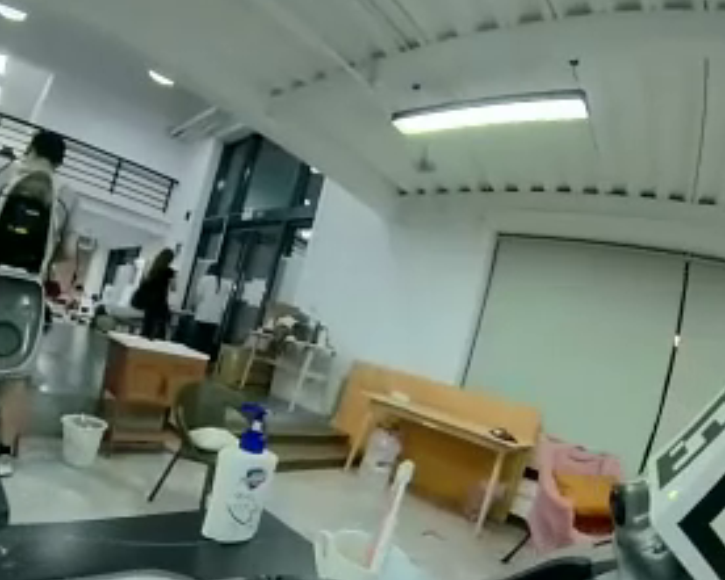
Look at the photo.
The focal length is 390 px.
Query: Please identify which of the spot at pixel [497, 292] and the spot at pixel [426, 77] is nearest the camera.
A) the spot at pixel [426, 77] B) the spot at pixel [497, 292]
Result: A) the spot at pixel [426, 77]
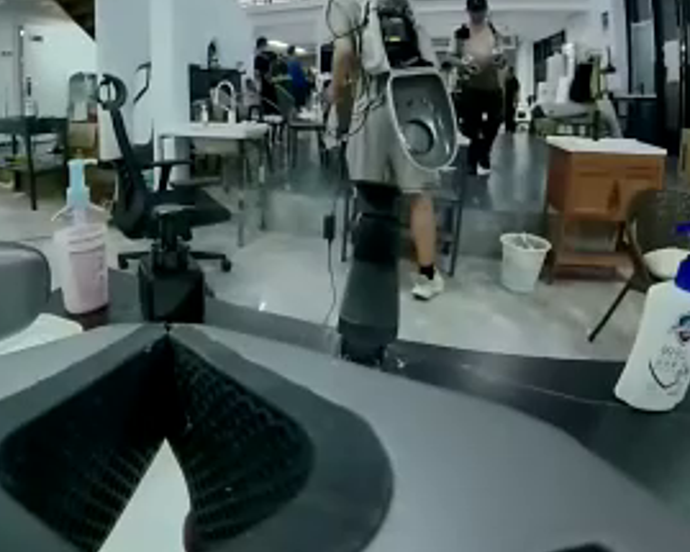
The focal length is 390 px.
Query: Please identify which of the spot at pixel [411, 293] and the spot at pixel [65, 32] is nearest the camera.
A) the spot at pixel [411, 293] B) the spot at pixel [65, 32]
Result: A) the spot at pixel [411, 293]
